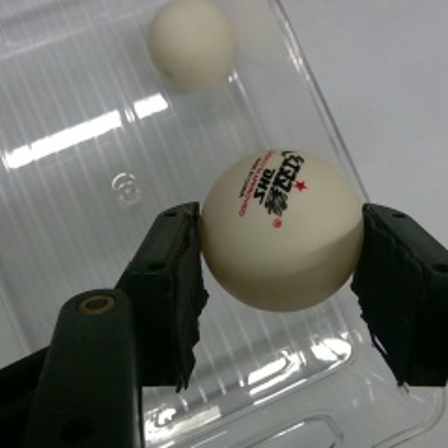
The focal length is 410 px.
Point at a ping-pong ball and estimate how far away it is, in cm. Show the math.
Location: (282, 217)
Opposite edges: (202, 231), (363, 231)
Span in pixels = 363 − 202 = 161 px
Real span ≈ 3.9 cm
Depth = focal length × real span / span in pixels = 410 × 3.9 / 161 = 9.9 cm
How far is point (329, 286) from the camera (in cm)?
9.5
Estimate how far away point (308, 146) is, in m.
0.211
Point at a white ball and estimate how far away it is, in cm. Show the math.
Location: (191, 43)
Opposite edges: (148, 44), (234, 44)
Span in pixels = 234 − 148 = 86 px
Real span ≈ 3.7 cm
Depth = focal length × real span / span in pixels = 410 × 3.7 / 86 = 17.6 cm
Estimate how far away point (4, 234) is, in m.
0.197
